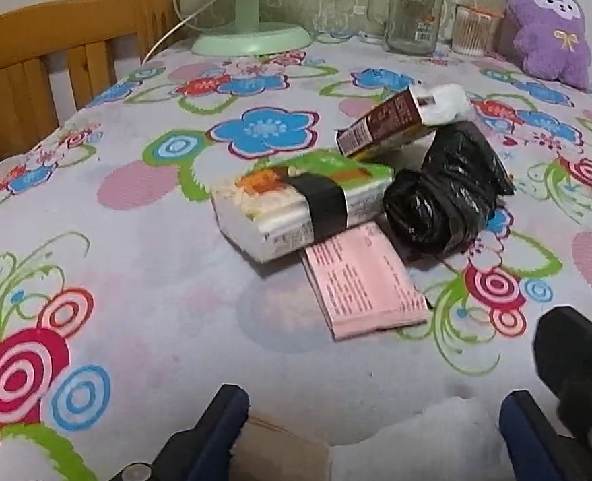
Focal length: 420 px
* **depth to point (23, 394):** 13.2 centimetres.
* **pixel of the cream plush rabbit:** Not visible.
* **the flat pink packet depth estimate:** 16.0 centimetres.
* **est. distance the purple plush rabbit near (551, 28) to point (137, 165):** 58.3 centimetres.
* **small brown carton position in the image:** (385, 129)
